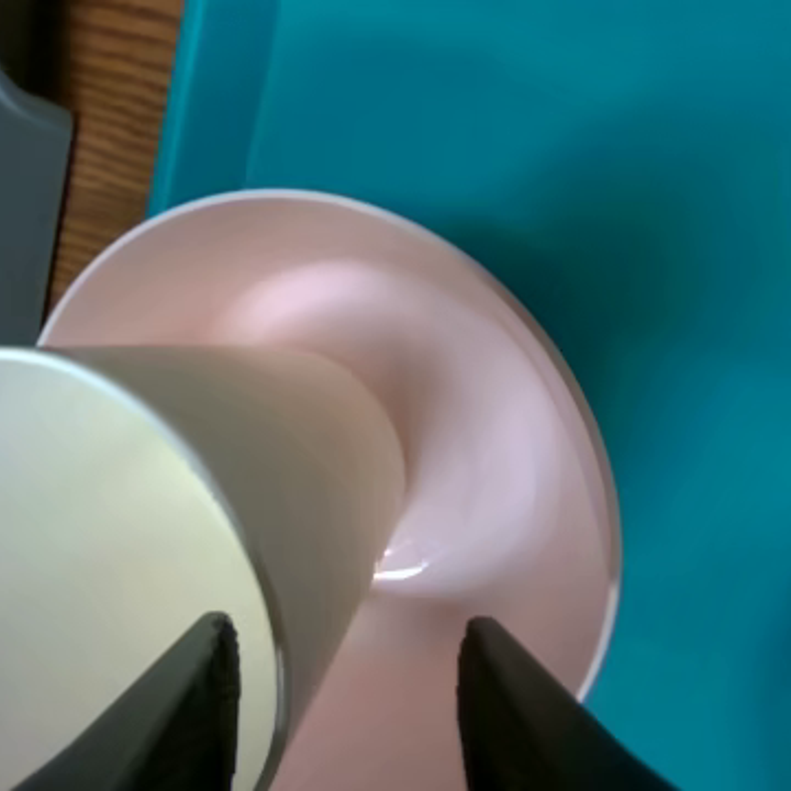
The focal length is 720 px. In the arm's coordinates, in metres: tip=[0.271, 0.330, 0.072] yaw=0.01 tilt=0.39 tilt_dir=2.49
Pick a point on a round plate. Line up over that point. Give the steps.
Round plate: at (280, 266)
Spot straight below the gripper: (343, 653)
Offset right in the image ~ -0.033 m
Offset up in the image ~ 0.050 m
Image right, in the arm's axes = (cos(yaw), sin(yaw)) = (cos(0.01), sin(0.01)) = (1.000, 0.010)
Image up, in the arm's axes = (-sin(yaw), cos(yaw)) = (-0.010, 1.000)
Move = offset right * image right + offset up * image up = -0.033 * (1.000, 0.010) + 0.050 * (-0.010, 1.000) = (-0.034, 0.050) m
Goal = tip + move = (0.271, 0.330) + (-0.034, 0.050) = (0.237, 0.380) m
Length of the move = sqrt((-0.034)**2 + 0.050**2) = 0.060 m
Lined up before moving (within 0.02 m)? 0.060 >= 0.02, so no
